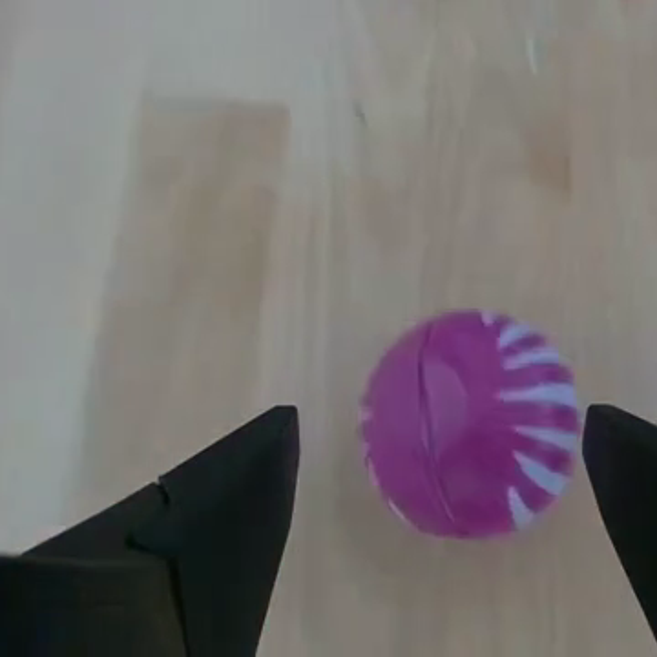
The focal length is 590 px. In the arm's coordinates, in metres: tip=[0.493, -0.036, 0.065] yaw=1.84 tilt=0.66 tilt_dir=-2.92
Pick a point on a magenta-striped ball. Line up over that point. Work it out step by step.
Magenta-striped ball: at (469, 424)
Spot straight below the gripper: (434, 451)
Gap right in the picture ≈ 0.008 m
Gap up in the picture ≈ 0.005 m
Picture right, in the arm's axes = (cos(yaw), sin(yaw)) = (cos(1.84), sin(1.84)) = (-0.266, 0.964)
Picture up, in the arm's axes = (-sin(yaw), cos(yaw)) = (-0.964, -0.266)
Move = gap right · picture right + gap up · picture up = 0.008 · (-0.266, 0.964) + 0.005 · (-0.964, -0.266) = (-0.007, 0.006) m
Target = tip + move = (0.493, -0.036) + (-0.007, 0.006) = (0.486, -0.030) m
Distance to move = √((-0.007)² + 0.006²) = 0.009 m
Lined up already (within 0.02 m)? 0.009 < 0.02, so yes
